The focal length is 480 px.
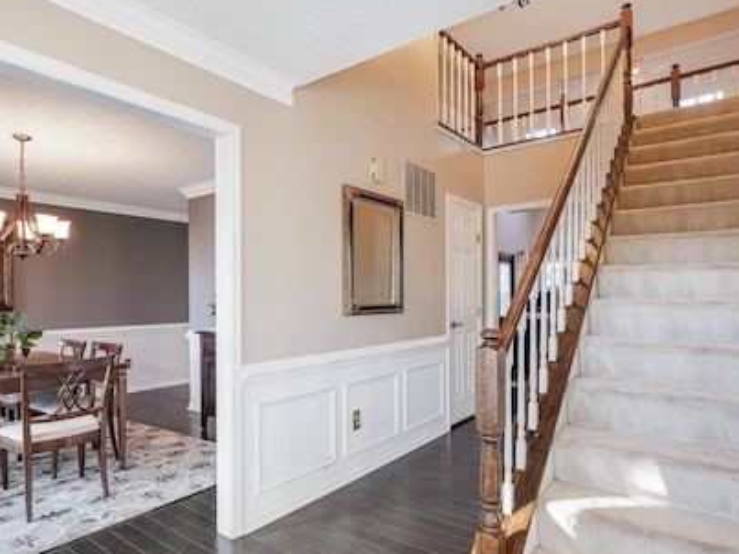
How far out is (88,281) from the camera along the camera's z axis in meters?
6.06

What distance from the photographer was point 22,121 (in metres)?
3.48

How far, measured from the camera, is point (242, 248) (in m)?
2.48

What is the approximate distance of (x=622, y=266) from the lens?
9.28 ft

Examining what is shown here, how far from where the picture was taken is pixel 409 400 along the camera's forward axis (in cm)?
369

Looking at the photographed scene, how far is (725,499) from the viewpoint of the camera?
1.68 meters

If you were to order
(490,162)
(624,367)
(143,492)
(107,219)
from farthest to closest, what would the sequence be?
(107,219)
(490,162)
(143,492)
(624,367)

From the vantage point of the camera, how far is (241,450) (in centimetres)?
240

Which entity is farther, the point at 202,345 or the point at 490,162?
the point at 490,162

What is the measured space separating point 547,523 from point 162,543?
71.3 inches

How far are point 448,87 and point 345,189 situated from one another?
2036 millimetres

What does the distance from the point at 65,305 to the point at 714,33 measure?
355 inches

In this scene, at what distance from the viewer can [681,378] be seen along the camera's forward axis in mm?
2181

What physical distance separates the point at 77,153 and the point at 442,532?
13.9 ft

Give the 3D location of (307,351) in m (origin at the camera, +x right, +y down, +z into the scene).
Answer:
(-0.38, 0.45, 2.82)

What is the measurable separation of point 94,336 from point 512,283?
7.07 metres

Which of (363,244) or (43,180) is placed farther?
(43,180)

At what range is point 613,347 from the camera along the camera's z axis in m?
2.36

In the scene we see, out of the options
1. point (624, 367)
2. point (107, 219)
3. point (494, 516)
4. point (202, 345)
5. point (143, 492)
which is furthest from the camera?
point (107, 219)

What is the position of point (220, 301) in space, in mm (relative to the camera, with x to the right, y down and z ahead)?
(-770, 137, 2441)

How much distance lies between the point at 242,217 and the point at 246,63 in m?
0.77

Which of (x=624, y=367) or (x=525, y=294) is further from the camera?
(x=624, y=367)

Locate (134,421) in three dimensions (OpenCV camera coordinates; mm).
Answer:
(-2371, 1462, 4642)
